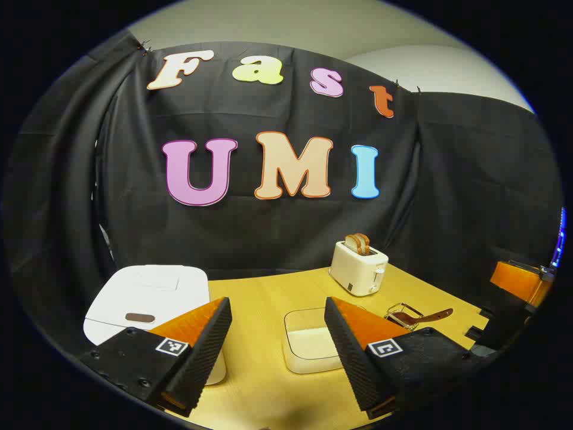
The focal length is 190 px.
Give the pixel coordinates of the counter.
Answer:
(256, 298)

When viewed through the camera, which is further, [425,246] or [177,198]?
[425,246]

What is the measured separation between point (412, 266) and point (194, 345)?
3.677 ft

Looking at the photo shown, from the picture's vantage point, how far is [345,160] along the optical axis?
777 mm

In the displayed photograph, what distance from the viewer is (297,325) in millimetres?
366

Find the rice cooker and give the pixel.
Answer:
(145, 301)

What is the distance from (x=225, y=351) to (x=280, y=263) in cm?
50.3

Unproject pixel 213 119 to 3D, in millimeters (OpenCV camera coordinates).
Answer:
(-257, -395, 573)

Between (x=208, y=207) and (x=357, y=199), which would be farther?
(x=357, y=199)

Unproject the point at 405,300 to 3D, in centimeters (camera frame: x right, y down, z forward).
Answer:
(40.3, 31.9, 48.9)

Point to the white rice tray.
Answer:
(310, 341)

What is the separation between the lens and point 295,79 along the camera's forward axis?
2.062 ft

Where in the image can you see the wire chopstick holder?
(403, 315)

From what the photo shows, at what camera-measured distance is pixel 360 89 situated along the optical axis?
2.304ft

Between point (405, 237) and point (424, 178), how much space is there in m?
0.38

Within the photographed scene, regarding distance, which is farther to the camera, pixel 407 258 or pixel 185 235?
pixel 407 258

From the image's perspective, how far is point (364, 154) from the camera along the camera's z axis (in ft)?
2.56

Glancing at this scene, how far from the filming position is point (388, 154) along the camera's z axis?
0.81 metres

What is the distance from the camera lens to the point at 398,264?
0.92 meters

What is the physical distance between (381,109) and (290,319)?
106.0 centimetres

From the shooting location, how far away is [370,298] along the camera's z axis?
0.53 meters
